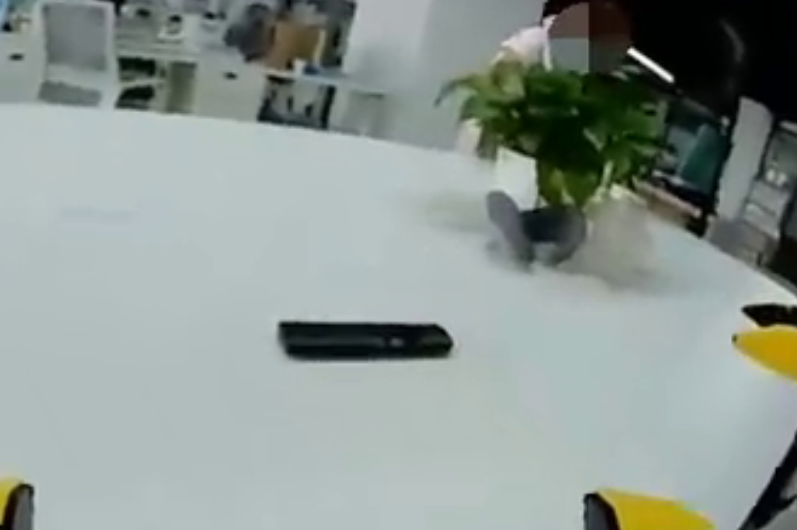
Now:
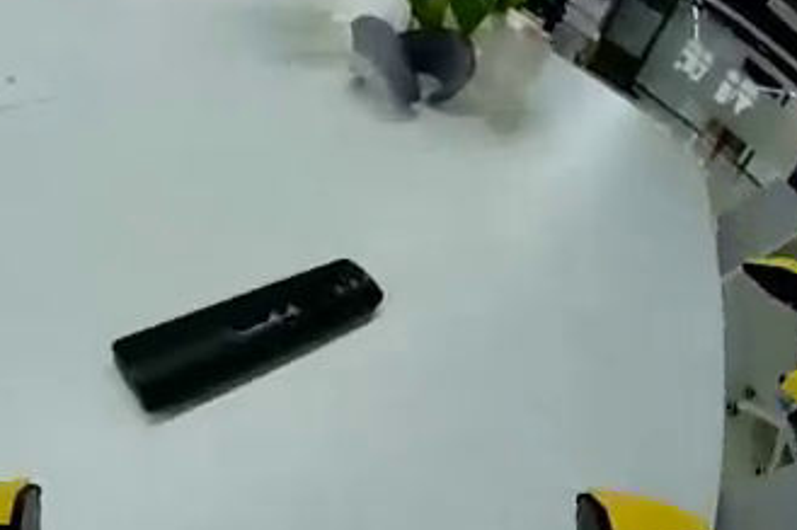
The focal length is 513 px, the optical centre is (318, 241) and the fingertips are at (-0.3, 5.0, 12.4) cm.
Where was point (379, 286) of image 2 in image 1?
[453, 343]
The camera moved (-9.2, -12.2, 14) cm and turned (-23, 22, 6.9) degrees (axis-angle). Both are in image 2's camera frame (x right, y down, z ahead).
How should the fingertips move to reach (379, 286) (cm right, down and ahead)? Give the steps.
In image 1: (453, 343)
Lens distortion: small
Corrected for the turn = (453, 343) rotated by (23, -22, -6.9) degrees = (249, 127)
Disparity in y = 127 - 286 = -159 px
Pixels from centre = 127 - 241 = -114 px
Depth = (focal length × move down - pixels from centre × move ahead) / disparity = (513 × (-12.2) - (-114) × 14) / (-159) = (-6258.6 - (-1596)) / (-159) = -4662.6 / (-159) = 29.3 cm
Right of the camera = (x - centre x) × depth / focal length = (379 - 318) × 29.3 / 513 = 3.5 cm
Down from the camera = (y - centre y) × depth / focal length = (286 - 241) × 29.3 / 513 = 2.6 cm
From the fingertips = (right, down, depth) - fingertips = (3.5, 2.6, 29.3) - (-0.3, 5.0, 12.4) = (3.8, -2.4, 16.9) cm
Between the fingers? no
